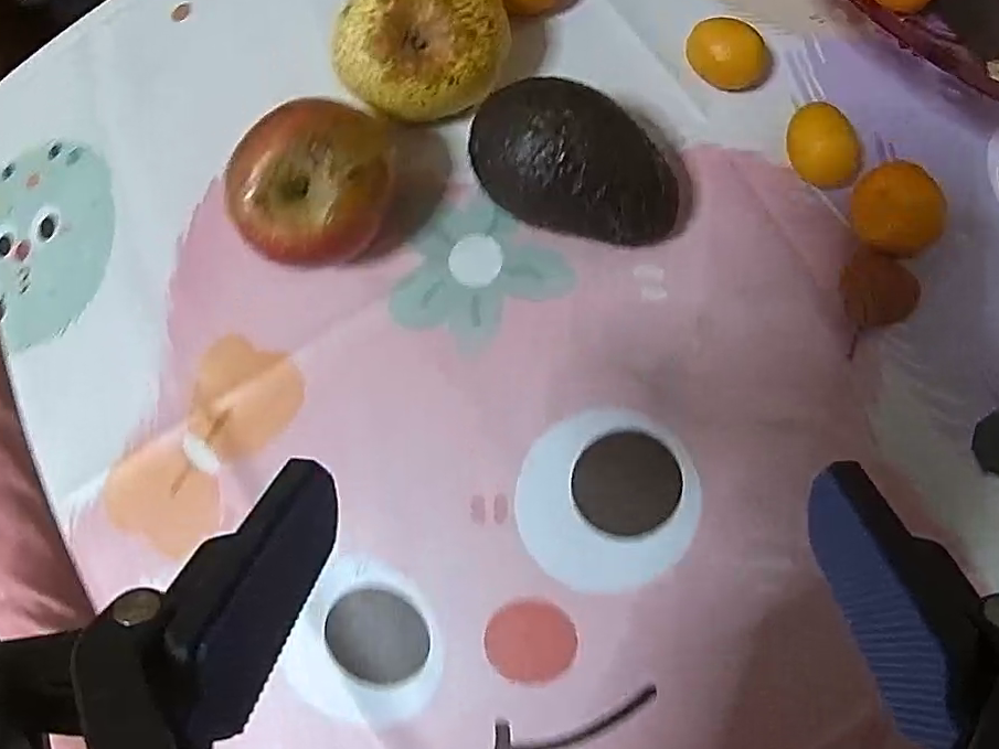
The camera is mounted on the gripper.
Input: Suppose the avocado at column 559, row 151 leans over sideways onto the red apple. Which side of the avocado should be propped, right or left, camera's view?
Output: left
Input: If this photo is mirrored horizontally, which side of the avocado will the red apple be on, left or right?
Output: right
